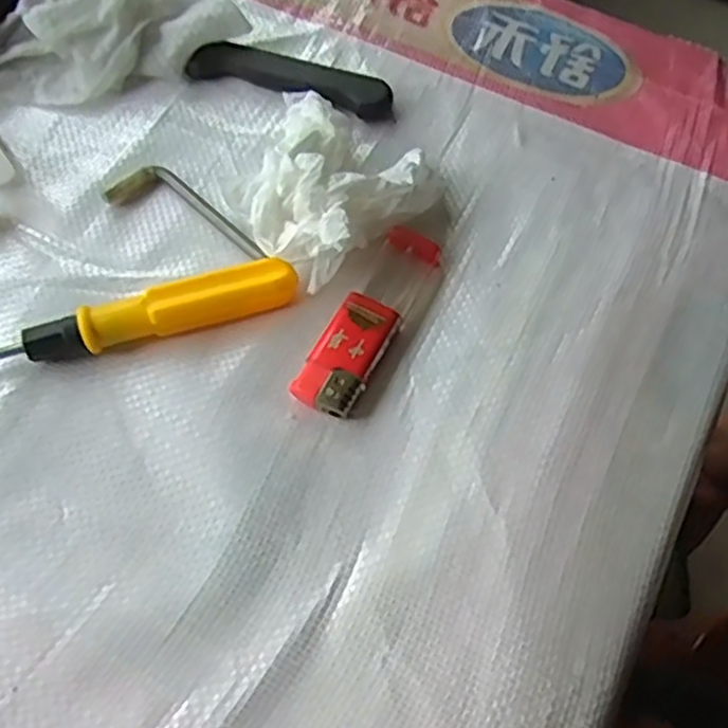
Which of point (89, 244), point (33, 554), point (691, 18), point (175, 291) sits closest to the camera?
point (33, 554)

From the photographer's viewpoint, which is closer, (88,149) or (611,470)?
(611,470)

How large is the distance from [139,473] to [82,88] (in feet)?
0.618

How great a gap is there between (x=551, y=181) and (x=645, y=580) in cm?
16.6

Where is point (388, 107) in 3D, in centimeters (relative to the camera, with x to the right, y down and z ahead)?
(1.1, -11.5, 33.0)

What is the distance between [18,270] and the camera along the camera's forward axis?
298 millimetres

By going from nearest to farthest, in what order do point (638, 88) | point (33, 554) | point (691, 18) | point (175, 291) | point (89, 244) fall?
point (33, 554)
point (175, 291)
point (89, 244)
point (638, 88)
point (691, 18)

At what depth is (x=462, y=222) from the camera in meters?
0.308

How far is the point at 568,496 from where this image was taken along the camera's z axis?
25.2cm

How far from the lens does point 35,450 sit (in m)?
0.266

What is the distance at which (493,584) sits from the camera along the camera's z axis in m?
0.239

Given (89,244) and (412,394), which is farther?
(89,244)

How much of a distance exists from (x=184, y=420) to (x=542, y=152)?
190 mm

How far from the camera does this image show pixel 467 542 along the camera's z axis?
0.809ft

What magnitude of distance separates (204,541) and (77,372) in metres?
0.082

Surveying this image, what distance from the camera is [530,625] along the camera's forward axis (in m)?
0.233

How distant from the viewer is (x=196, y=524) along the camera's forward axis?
254mm

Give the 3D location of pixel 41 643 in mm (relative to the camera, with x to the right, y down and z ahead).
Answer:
(-104, 90, 238)

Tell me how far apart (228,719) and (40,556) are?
0.084m

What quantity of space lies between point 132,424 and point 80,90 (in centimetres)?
16.9

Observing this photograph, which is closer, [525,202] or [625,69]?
[525,202]

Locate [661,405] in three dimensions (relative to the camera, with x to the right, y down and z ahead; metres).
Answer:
(0.109, 0.015, 0.270)

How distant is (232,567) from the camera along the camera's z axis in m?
0.248
